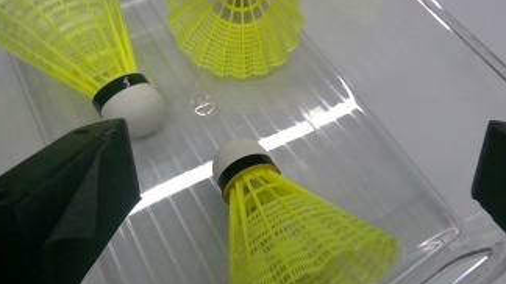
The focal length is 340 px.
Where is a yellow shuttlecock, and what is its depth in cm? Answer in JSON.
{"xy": [235, 21], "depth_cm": 18.8}
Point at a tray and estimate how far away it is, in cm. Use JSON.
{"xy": [367, 116], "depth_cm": 18.9}
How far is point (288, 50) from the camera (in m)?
0.187
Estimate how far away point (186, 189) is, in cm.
16.2
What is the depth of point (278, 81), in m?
0.194
